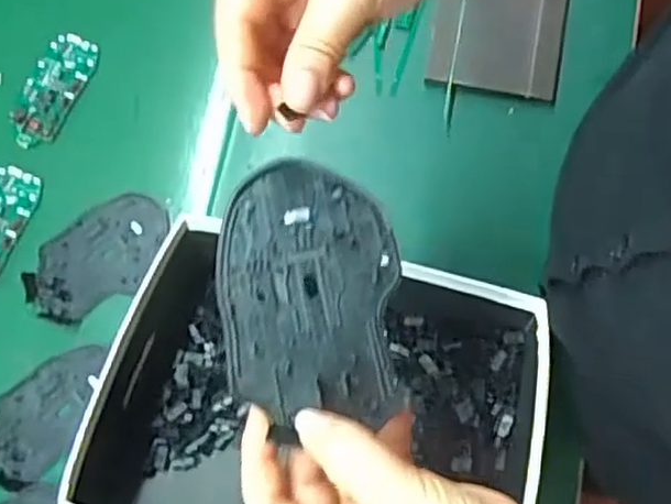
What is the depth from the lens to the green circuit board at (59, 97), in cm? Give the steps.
Opposite edges: (83, 38), (18, 145)
Real size across the line of sight ≈ 10.2 cm
Size in the image = √((83 - 18)² + (145 - 38)²) = 125 px
Focal length ≈ 750 px
Distance = focal length × real size / size in the image = 750 × 10.2 / 125 = 61.2 cm
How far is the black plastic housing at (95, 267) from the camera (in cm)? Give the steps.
Opposite edges: (35, 309), (166, 208)
Real size across the line of sight ≈ 12.7 cm
Size in the image = √((166 - 35)² + (309 - 208)²) = 165 px
Distance = focal length × real size / size in the image = 750 × 12.7 / 165 = 57.7 cm
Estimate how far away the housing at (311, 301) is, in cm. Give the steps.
Opposite edges: (282, 159), (295, 444)
Real size across the line of sight ≈ 12.1 cm
Size in the image = √((295 - 282)² + (444 - 159)²) = 285 px
Distance = focal length × real size / size in the image = 750 × 12.1 / 285 = 31.8 cm
